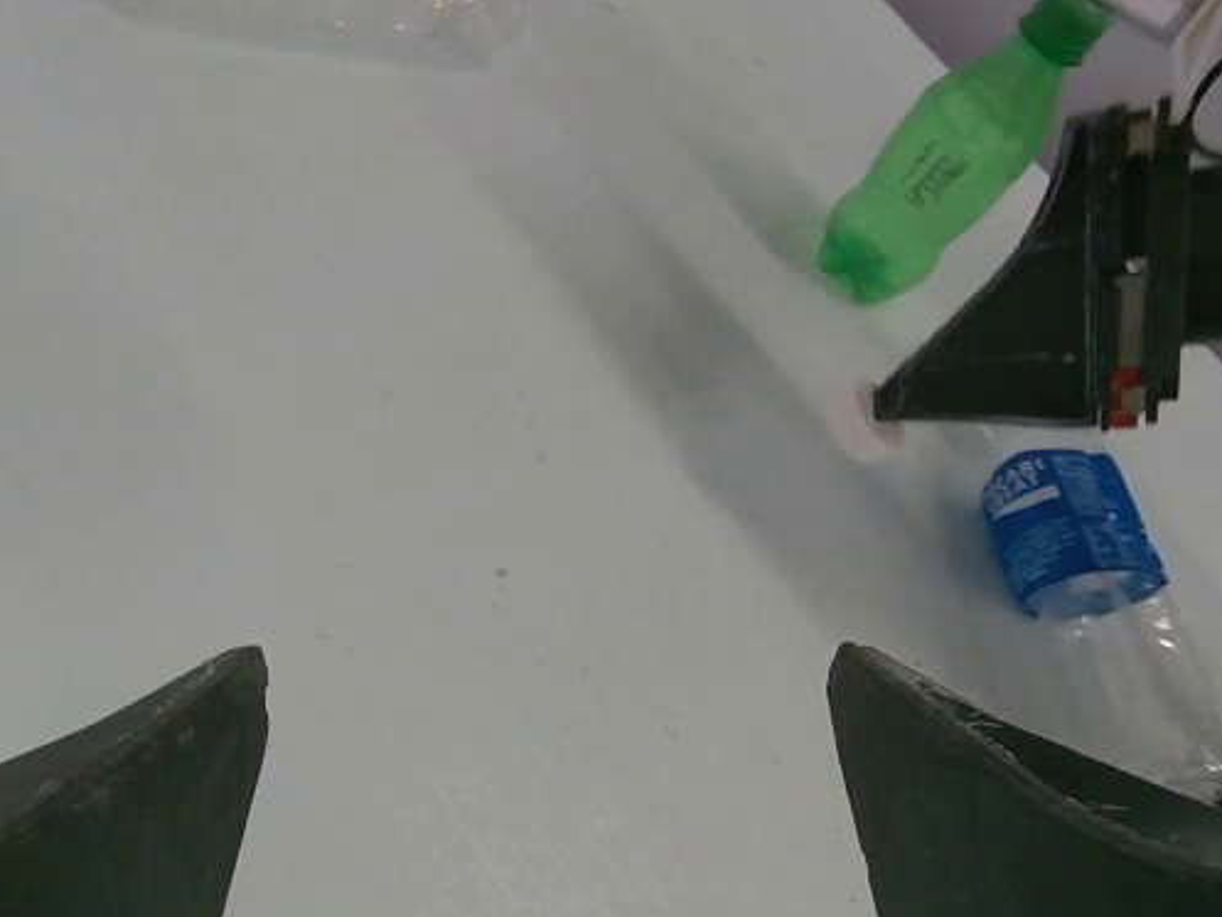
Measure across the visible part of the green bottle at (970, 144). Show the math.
Actual size ≈ 5.6 cm
Opposite edges: (921, 100), (1012, 182)
Size in the image = √((1012 − 921)² + (182 − 100)²) = 122 px
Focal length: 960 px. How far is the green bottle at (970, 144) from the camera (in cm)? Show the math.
Depth = focal length × actual size ÷ size in the image = 960 × 5.6 ÷ 122 = 44.1 cm
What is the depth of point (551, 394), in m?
0.407
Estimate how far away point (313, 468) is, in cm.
35.2
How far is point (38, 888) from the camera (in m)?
0.084
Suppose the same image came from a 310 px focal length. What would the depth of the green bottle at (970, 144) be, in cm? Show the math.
Depth = focal length × actual size ÷ size in the image = 310 × 5.6 ÷ 122 = 14.2 cm
